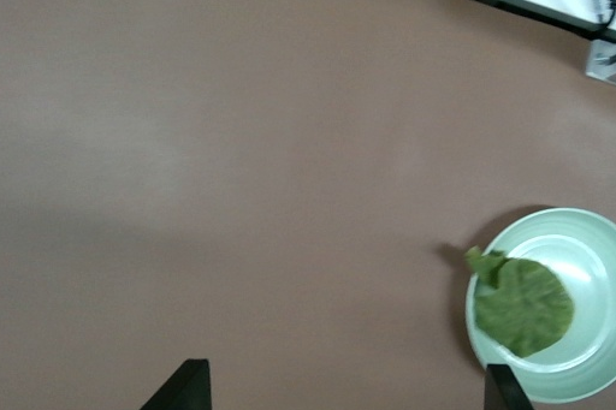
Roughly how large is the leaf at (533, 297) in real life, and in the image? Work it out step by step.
Actual size: about 9.0 cm
Endpoints: (499, 342), (553, 272)
Size in pixels = sqrt((553 - 499)^2 + (342 - 272)^2) = 88 px
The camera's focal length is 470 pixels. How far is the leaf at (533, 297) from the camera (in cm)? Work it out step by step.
Depth = focal length * actual size / size in pixels = 470 * 9.0 / 88 = 48.1 cm
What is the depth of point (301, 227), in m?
0.46
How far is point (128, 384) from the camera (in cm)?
44.1
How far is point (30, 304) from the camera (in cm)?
42.9
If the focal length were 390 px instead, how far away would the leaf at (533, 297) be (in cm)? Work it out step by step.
Depth = focal length * actual size / size in pixels = 390 * 9.0 / 88 = 39.9 cm
